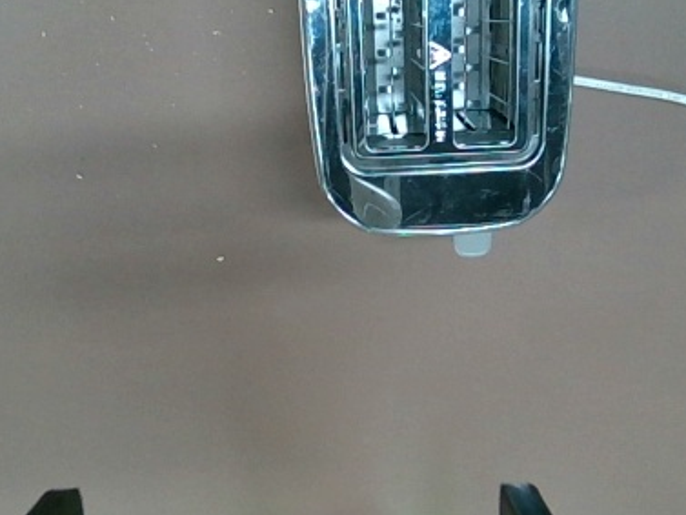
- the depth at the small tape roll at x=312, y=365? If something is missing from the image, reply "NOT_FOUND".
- NOT_FOUND
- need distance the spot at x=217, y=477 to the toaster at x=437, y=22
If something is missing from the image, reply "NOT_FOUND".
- roughly 50.4 cm
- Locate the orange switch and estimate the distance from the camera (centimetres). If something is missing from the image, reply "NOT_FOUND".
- NOT_FOUND
